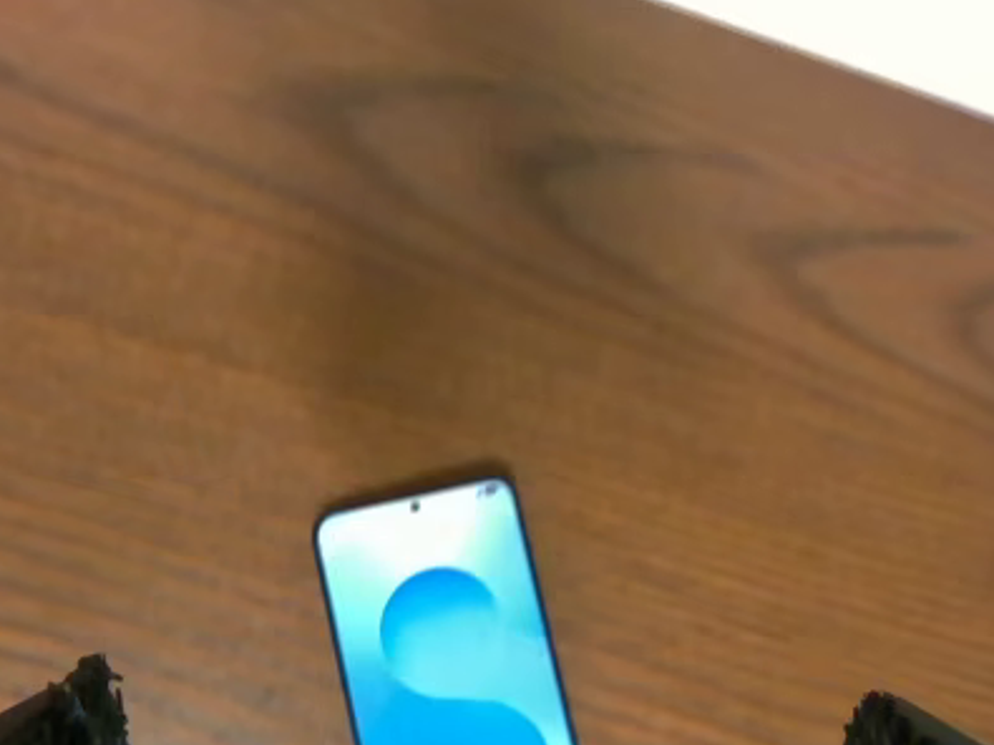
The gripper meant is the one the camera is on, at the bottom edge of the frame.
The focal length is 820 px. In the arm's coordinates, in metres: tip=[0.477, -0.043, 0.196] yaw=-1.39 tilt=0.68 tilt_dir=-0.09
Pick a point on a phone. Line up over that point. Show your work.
Phone: at (439, 622)
Going straight down, the gripper lands at: (359, 651)
Error right in the picture ≈ 0.027 m
Error up in the picture ≈ 0.009 m
Picture right, in the arm's axes = (cos(yaw), sin(yaw)) = (cos(-1.39), sin(-1.39)) = (0.180, -0.984)
Picture up, in the arm's axes = (-sin(yaw), cos(yaw)) = (0.984, 0.180)
Move = error right * picture right + error up * picture up = 0.027 * (0.180, -0.984) + 0.009 * (0.984, 0.180) = (0.014, -0.025) m
New position = tip + move = (0.477, -0.043) + (0.014, -0.025) = (0.491, -0.068) m
Length of the move = sqrt(0.014^2 + (-0.025)^2) = 0.029 m
Already lined up (within 0.02 m)? 0.029 >= 0.02, so no
